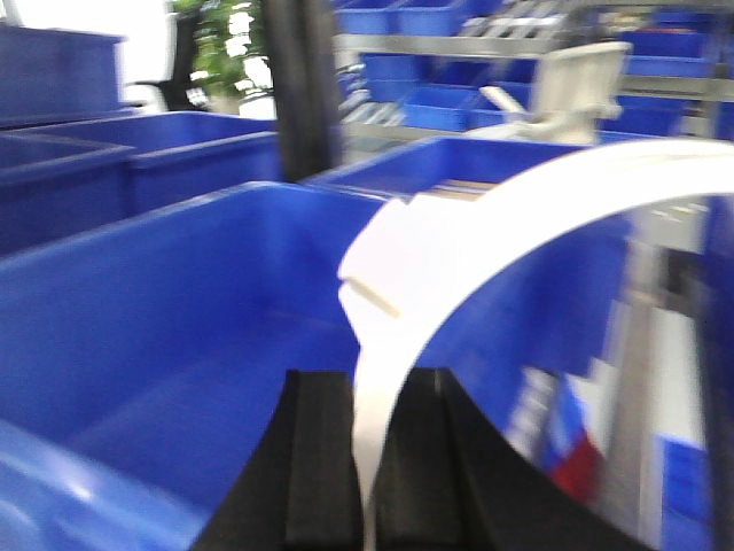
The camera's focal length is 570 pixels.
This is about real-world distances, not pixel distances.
How far does the spot at (345, 483) sit from the spot at (180, 343)? Round it.
20 inches.
Camera-wise, the spot at (17, 91) or the spot at (446, 277), which is closer?
The spot at (446, 277).
The spot at (51, 96) is further than the spot at (180, 343) by how much? Round it.
24 inches.
Depth of the spot at (345, 483) from the viewer? Round it.
3 inches.
what depth is the spot at (546, 192) at
Round it.
4 inches.
Compute the depth of the spot at (32, 336) in camera coordinates. Round it.
16 inches.
Roughly how far is the spot at (546, 192) from the spot at (51, 96) in the actual scene? Round it.
50 inches.
